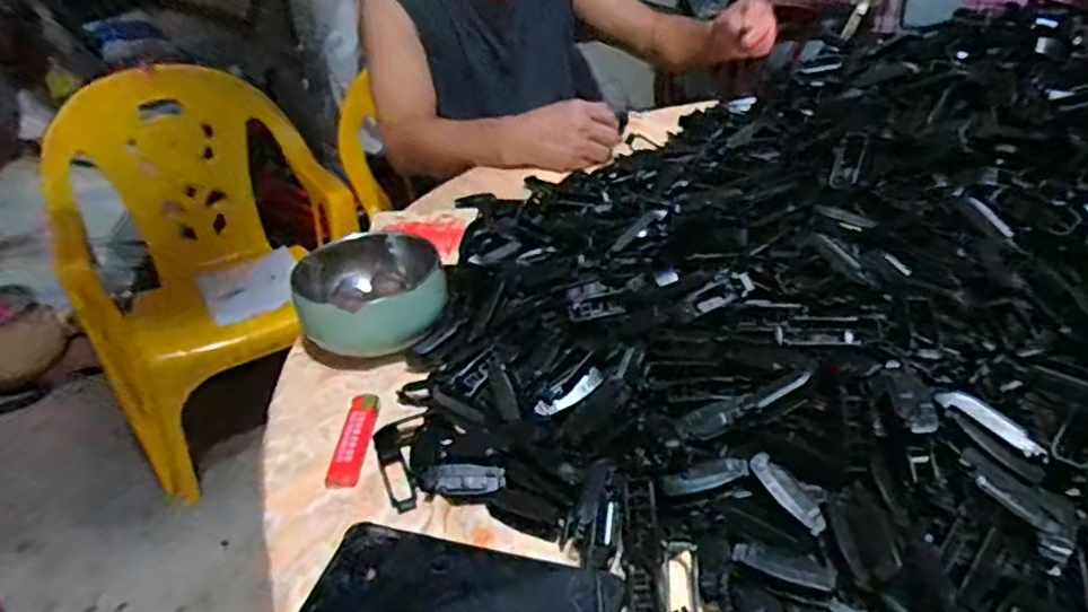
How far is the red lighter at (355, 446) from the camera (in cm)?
47.4
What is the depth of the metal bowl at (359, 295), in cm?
57.2
